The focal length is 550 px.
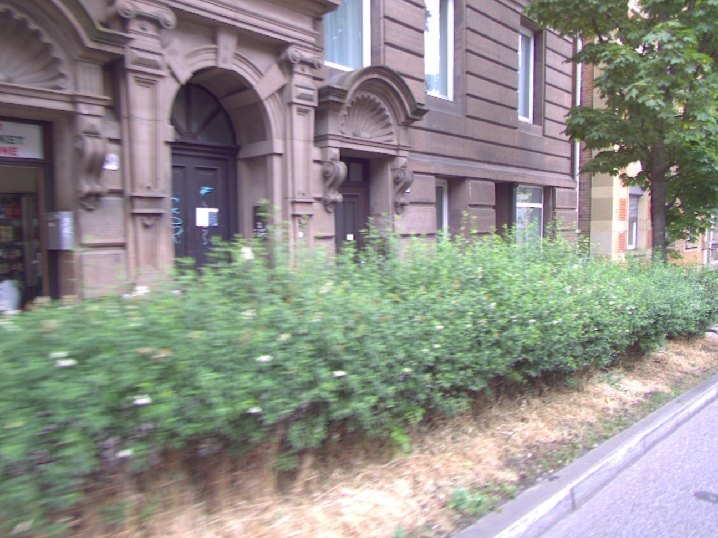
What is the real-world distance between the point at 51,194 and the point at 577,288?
4.84 meters

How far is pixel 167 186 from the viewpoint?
5.46m

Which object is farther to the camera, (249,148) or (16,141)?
(249,148)

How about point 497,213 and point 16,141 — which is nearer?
point 16,141

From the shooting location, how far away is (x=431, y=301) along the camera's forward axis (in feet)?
11.5

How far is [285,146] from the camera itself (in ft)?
21.6

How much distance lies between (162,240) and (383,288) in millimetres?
2822

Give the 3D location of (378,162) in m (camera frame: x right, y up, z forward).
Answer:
(0.28, 1.55, 8.33)

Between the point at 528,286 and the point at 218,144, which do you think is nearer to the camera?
the point at 528,286

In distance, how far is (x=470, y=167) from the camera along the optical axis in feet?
32.5

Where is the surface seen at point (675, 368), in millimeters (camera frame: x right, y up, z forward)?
(3987, -1220, 7451)

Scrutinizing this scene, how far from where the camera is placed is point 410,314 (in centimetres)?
330

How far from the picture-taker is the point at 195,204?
6.57 meters

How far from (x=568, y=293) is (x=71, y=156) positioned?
452cm

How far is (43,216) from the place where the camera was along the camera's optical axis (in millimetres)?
4884

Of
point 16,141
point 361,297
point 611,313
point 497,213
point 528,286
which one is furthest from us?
point 497,213

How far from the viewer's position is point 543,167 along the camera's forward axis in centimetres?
1253

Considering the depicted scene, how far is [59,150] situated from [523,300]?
13.8 feet

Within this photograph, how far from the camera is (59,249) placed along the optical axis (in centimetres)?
498

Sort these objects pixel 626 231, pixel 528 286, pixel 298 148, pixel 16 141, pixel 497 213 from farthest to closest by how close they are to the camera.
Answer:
pixel 626 231 → pixel 497 213 → pixel 298 148 → pixel 16 141 → pixel 528 286

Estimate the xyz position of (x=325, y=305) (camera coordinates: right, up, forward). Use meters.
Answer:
(-0.18, -0.19, 2.89)

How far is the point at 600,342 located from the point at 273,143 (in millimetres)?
4031

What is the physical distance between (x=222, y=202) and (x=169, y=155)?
1.31 metres
